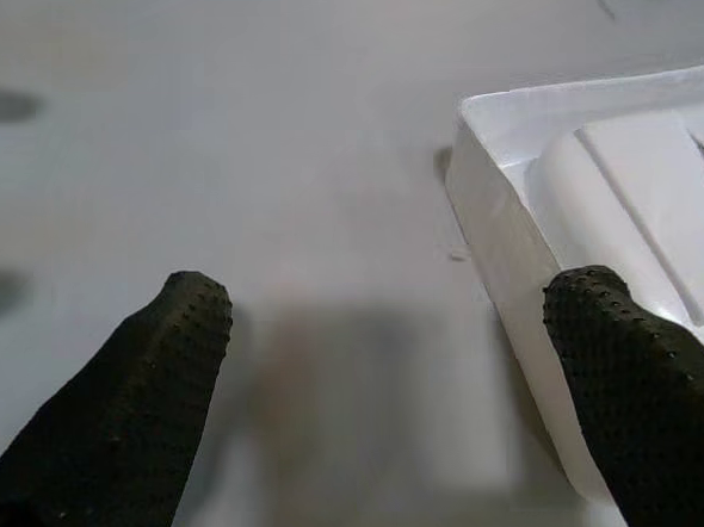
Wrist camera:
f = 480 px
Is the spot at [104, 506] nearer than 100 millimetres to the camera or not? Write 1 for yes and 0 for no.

1

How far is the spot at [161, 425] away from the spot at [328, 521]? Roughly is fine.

57 millimetres

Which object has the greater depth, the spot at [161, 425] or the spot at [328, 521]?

the spot at [328, 521]

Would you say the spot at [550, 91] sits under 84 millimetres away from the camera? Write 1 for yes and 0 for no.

0

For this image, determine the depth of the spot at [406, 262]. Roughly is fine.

143 millimetres

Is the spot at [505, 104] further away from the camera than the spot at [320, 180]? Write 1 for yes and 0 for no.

0

